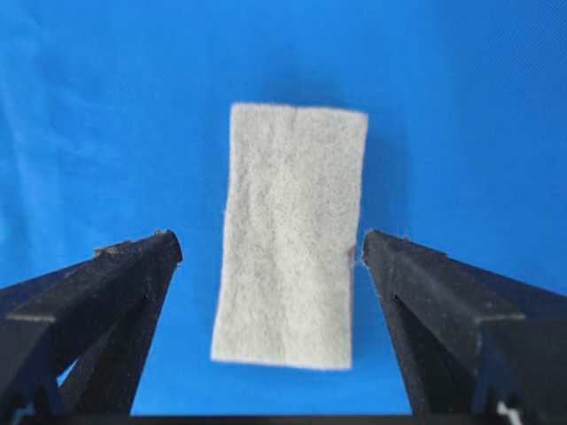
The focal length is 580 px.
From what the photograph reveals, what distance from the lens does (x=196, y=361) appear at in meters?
0.250

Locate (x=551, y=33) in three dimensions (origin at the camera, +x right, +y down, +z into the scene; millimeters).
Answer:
(121, -84, 256)

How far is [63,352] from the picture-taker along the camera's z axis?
8.6 centimetres

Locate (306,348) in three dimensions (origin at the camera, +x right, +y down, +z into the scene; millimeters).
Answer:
(11, 52, 236)

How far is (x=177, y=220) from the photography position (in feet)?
0.832

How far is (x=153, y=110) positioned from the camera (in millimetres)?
257

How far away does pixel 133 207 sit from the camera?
10.01 inches

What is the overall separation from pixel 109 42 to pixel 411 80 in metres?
0.137

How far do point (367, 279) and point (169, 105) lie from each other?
117mm

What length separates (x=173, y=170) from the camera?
25.5 centimetres

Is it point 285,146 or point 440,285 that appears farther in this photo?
point 285,146

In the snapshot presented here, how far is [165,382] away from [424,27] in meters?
0.195

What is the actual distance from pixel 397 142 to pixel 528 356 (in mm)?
188

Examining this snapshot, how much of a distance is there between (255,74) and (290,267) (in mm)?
88

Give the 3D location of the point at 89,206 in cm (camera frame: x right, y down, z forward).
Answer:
(-8.4, -0.6, 25.5)

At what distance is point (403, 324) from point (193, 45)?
0.179 metres

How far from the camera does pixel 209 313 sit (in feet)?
0.825

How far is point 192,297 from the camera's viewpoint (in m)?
0.252

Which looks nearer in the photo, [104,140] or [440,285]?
[440,285]

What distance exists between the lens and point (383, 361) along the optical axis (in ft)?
0.815
